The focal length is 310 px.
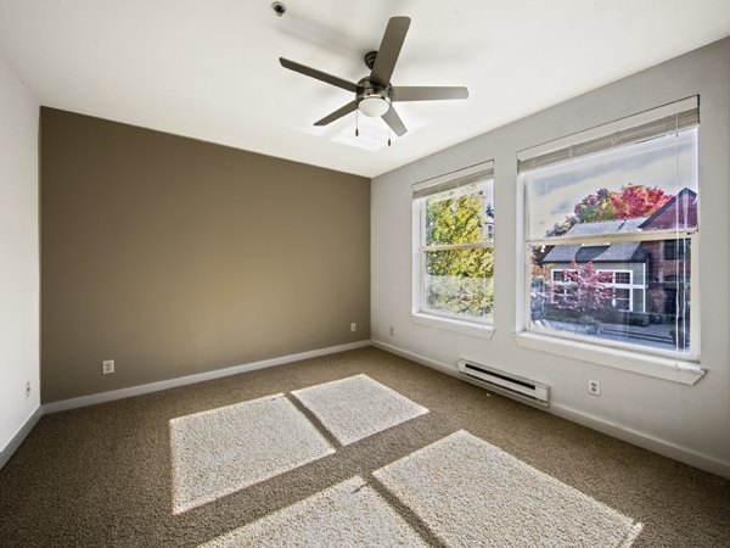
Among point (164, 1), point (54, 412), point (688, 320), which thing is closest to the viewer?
point (164, 1)

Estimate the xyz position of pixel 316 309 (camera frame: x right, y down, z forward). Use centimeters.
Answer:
(-65, 48, 414)

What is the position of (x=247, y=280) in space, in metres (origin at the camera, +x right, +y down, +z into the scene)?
(-1.37, 0.08, 3.60)

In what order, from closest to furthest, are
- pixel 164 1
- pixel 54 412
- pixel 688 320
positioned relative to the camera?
1. pixel 164 1
2. pixel 688 320
3. pixel 54 412

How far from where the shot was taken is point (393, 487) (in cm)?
175

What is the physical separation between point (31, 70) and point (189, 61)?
1.13 m

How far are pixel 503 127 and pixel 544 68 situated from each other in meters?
0.85

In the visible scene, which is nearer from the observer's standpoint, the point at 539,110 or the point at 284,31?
the point at 284,31

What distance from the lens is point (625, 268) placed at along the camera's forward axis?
2283 mm

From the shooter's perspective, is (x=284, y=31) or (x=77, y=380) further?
(x=77, y=380)

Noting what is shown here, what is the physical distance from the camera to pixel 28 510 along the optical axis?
1.57m

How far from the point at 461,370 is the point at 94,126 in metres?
4.22

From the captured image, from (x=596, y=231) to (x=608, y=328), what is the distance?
0.75 meters

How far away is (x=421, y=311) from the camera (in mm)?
4027

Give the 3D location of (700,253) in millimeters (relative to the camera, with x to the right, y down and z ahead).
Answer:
(2067, -124, 1896)

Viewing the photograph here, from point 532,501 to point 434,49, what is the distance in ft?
8.75

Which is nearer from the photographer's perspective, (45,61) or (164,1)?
(164,1)

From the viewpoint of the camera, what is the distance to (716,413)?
6.01 feet

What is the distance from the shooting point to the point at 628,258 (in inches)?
89.2

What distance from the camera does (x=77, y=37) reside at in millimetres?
1806

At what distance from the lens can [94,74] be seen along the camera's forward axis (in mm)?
2152

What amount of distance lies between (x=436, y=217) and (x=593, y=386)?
7.67 ft

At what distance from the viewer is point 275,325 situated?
3.80m
